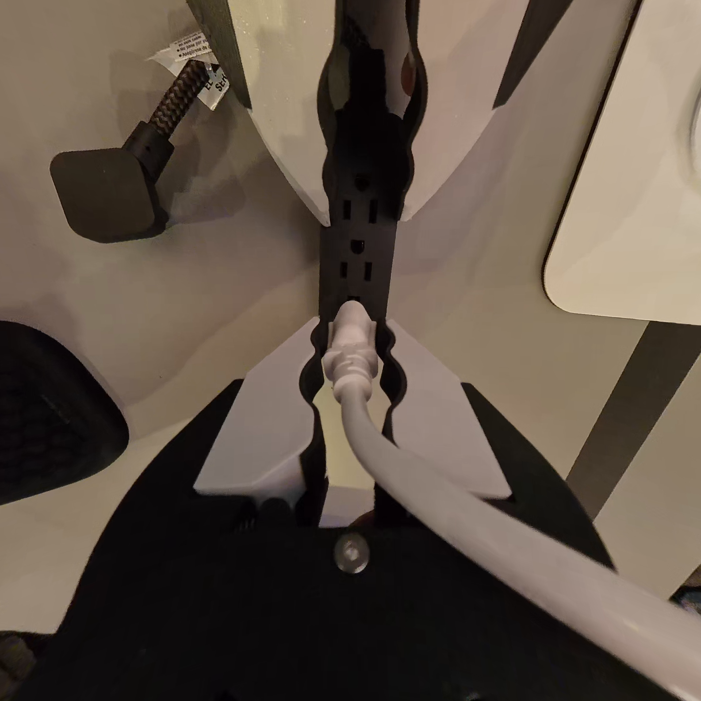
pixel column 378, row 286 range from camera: 0.159 m
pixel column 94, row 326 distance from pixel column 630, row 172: 0.326 m
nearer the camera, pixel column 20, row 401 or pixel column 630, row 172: Pixel column 630, row 172
